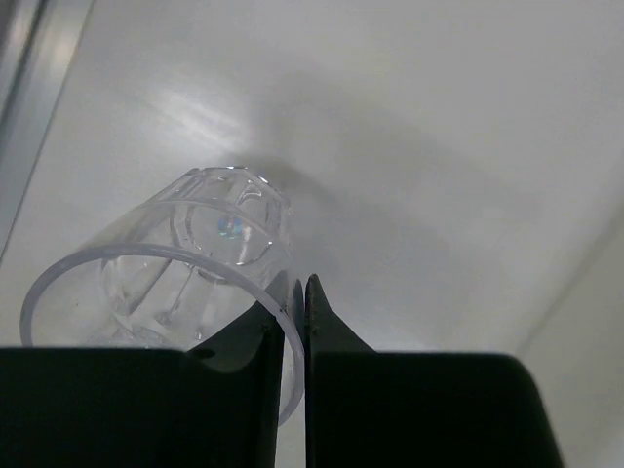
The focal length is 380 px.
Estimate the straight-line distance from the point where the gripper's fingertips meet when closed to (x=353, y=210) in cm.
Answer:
14.7

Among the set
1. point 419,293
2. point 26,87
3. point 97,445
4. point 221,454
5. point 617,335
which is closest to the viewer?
point 97,445

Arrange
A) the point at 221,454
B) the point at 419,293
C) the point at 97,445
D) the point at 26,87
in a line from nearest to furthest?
1. the point at 97,445
2. the point at 221,454
3. the point at 26,87
4. the point at 419,293

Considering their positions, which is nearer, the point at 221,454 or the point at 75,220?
the point at 221,454

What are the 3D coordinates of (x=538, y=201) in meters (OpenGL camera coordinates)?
(0.181, 0.029, -0.303)

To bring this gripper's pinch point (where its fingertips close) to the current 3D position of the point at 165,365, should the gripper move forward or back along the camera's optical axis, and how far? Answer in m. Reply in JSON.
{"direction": "back", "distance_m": 0.116}

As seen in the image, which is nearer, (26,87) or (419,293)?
(26,87)

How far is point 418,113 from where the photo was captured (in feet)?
0.902

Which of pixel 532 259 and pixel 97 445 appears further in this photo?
pixel 532 259

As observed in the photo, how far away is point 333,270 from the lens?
11.73 inches

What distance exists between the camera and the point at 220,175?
26.8 centimetres

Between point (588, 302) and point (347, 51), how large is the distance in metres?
0.298

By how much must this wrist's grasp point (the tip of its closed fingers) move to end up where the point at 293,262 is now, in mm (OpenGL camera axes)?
(-8, -2, -142)

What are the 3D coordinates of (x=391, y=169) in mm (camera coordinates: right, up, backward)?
(59, 51, -283)

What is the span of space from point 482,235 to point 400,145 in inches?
3.95

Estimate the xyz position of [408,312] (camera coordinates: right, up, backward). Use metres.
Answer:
(0.079, -0.061, -0.315)

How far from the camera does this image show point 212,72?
0.252 meters

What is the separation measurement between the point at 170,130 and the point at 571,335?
378 millimetres

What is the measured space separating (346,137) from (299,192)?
51mm

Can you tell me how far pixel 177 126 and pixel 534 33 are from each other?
0.260 metres

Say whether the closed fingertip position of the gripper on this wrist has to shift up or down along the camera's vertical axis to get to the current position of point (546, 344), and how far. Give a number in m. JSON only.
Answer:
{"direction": "down", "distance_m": 0.080}

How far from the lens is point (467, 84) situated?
0.274 meters

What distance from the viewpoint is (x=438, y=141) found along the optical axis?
282mm

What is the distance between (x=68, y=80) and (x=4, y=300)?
6.48 inches

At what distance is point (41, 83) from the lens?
0.244 metres

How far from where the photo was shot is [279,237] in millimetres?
277

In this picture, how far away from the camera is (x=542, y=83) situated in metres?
0.280
